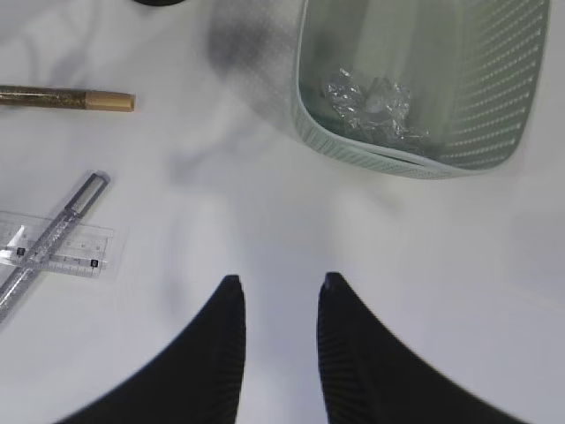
Seen from the wrist camera, if a straight sideways move brings the gripper against the ruler located at 81,256, which side of the ruler located at 81,256, left or right, gets touched? Return JSON.
Answer:
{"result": "right"}
Looking through the wrist camera, on which side of the gripper would you find the ruler located at 81,256: left or right? Return JSON.
Answer:
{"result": "left"}
